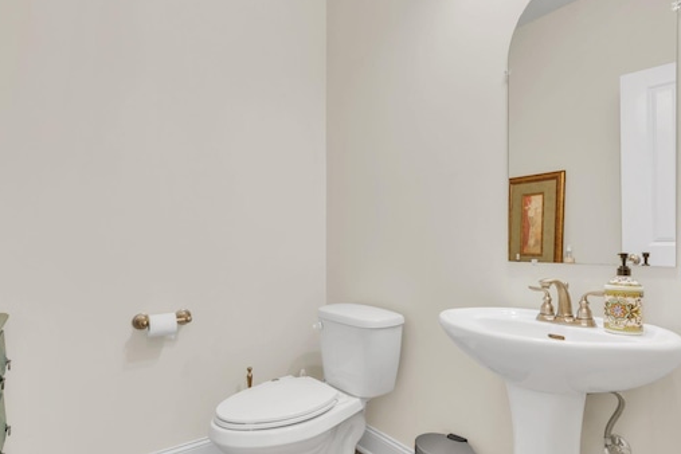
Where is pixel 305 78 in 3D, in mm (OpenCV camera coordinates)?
(-205, -829, 2246)

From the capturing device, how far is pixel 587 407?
1.24 metres

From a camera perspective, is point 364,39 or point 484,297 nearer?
point 484,297

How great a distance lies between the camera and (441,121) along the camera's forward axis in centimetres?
170

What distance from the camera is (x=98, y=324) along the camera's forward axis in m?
1.55

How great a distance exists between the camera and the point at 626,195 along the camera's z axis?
1.23m

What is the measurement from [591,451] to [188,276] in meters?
1.64

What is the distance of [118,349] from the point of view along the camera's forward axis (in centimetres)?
159

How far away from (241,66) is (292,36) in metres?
0.38

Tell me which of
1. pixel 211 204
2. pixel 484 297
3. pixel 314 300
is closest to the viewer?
pixel 484 297

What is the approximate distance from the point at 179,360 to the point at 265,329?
46 centimetres

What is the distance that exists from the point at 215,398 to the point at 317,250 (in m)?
0.95

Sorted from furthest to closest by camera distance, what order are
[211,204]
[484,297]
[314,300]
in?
1. [314,300]
2. [211,204]
3. [484,297]

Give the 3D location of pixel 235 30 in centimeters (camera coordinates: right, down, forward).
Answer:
(-53, -98, 199)

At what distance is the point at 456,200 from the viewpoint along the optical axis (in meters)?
1.63

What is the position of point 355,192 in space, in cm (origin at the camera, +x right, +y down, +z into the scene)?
(7, -18, 209)

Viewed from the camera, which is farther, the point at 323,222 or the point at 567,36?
the point at 323,222

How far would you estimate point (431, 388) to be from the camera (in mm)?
1682

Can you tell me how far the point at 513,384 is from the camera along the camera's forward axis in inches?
45.3

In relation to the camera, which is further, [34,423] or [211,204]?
[211,204]

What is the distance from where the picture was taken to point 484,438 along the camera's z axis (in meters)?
1.49

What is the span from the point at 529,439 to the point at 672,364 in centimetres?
41

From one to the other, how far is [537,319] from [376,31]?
1.52m
